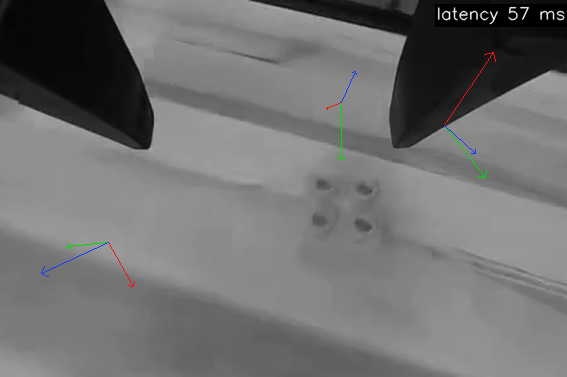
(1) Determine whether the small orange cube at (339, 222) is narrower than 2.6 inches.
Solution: Yes.
